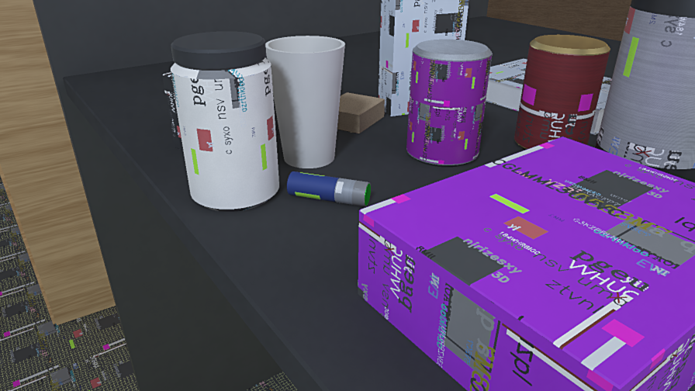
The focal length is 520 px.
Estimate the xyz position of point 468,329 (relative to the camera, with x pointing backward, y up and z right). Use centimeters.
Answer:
(-25.5, -6.6, 5.9)

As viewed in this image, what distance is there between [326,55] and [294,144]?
0.09 meters

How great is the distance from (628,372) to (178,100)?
13.34 inches

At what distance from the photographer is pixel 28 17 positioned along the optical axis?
117.1cm

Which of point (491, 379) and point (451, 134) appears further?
point (451, 134)

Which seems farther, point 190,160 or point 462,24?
point 462,24

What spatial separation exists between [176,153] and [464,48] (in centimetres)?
30.7

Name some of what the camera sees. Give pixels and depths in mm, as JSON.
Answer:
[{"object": "box", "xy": [359, 112], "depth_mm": 583}, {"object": "cup", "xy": [306, 96], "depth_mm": 466}, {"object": "can", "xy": [447, 101], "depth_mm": 475}, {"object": "battery", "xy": [329, 188], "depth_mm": 436}]

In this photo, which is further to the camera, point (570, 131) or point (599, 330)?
point (570, 131)

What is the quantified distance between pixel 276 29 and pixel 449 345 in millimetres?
821

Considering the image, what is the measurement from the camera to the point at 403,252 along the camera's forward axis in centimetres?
28.2

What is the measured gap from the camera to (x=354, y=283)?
0.35 metres

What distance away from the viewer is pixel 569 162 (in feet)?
1.20

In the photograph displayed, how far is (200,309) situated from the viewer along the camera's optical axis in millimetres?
1121

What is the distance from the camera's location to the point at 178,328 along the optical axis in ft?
3.63

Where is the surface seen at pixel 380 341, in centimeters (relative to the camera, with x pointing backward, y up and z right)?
(-30.1, -8.5, 1.9)

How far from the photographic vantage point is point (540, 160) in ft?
1.21

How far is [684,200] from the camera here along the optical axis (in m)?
0.32
